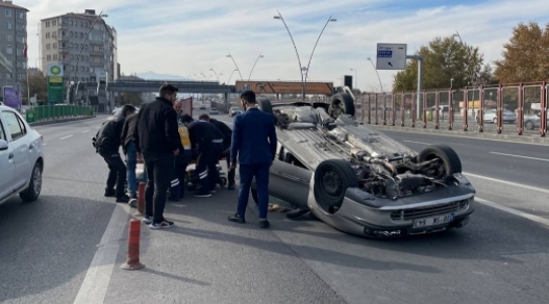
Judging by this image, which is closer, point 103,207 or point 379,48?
point 103,207

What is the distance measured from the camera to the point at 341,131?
29.2 ft

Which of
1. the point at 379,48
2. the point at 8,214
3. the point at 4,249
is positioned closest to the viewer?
the point at 4,249

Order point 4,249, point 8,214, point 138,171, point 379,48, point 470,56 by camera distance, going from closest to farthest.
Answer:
point 4,249
point 8,214
point 138,171
point 379,48
point 470,56

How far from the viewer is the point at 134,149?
9176 mm

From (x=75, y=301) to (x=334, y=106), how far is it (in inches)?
248

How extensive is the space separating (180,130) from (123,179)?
1165 millimetres

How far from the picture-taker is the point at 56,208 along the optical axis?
8917mm

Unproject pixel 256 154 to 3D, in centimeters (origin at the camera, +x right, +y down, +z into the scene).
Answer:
(-22, 3, 754)

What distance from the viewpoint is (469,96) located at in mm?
30551

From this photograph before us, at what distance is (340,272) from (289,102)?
4.97m

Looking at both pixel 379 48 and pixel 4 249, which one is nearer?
pixel 4 249

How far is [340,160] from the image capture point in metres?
7.15

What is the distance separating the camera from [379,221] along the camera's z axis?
6.60m

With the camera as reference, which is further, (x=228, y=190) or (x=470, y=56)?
(x=470, y=56)

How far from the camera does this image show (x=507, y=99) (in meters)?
27.1

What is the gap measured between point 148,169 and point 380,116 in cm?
3624

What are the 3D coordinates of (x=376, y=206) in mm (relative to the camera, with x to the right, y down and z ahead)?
(1090, 583, 6581)

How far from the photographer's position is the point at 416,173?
7.50 metres

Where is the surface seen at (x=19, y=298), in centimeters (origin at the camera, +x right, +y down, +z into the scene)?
(-207, 119, 505)

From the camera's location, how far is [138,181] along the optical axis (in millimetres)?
9844

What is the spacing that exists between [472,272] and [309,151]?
286 centimetres

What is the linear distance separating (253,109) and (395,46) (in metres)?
38.2
